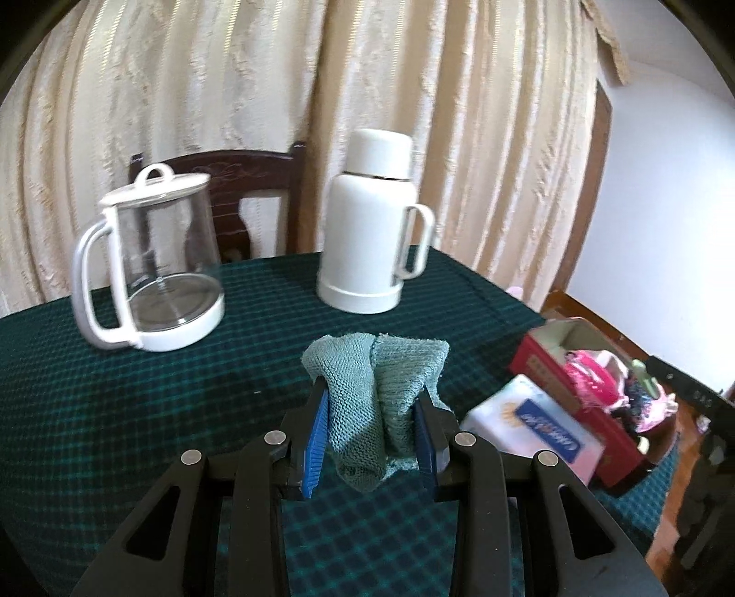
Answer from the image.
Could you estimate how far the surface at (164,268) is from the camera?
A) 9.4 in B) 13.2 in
A) 9.4 in
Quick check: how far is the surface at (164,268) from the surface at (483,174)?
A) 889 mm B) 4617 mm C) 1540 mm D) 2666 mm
A) 889 mm
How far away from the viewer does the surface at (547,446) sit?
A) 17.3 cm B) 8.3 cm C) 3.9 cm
A) 17.3 cm
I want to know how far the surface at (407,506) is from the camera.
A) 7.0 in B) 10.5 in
A) 7.0 in
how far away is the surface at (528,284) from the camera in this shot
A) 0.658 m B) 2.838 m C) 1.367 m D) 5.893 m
C) 1.367 m
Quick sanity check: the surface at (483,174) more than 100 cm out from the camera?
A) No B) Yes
A) No
